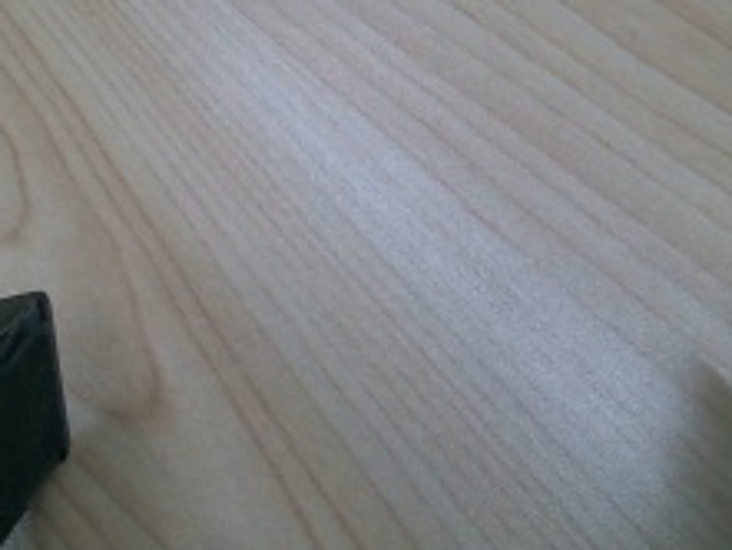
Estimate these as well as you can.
Prompt: How far away from the viewer does the spot at (538, 220) sit?
Response: Somewhere near 11.2 centimetres.

Prompt: checking depth order, the spot at (306, 67) or the spot at (614, 376) nearer the camera?
Response: Looks like the spot at (614, 376).

Prompt: Which has the larger distance to the camera, the spot at (412, 140) or the spot at (233, 452)?
Response: My answer is the spot at (412, 140).

Prompt: Please report the distance between the lens and the spot at (458, 144).
Response: I'd say 11.8 centimetres.

Prompt: From the camera, how far is the spot at (587, 14)?
Response: 13.1 centimetres, roughly.

